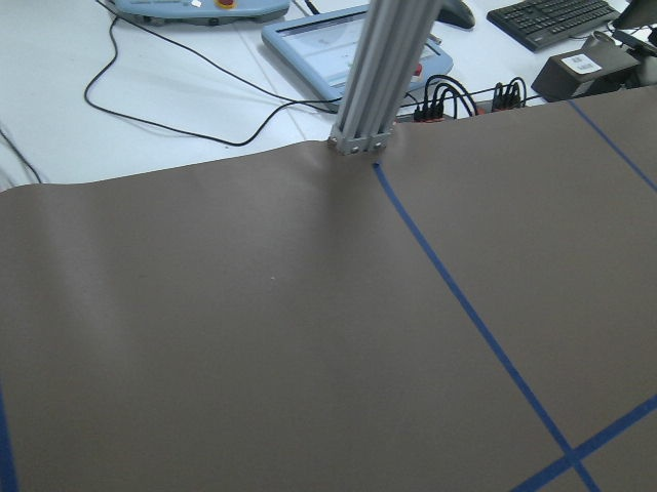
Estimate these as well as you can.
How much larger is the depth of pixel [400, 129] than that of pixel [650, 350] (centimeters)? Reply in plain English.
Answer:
Just about 11.3 centimeters.
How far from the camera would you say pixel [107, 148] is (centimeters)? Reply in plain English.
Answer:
Estimated at 62.5 centimeters.
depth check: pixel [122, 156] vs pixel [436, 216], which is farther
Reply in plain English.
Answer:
Pixel [122, 156] is deeper.
